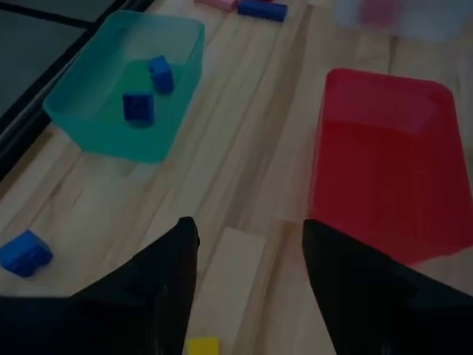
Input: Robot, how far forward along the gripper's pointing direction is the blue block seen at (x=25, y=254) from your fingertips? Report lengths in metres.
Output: Around 0.139 m to go.
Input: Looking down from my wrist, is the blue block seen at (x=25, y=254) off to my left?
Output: yep
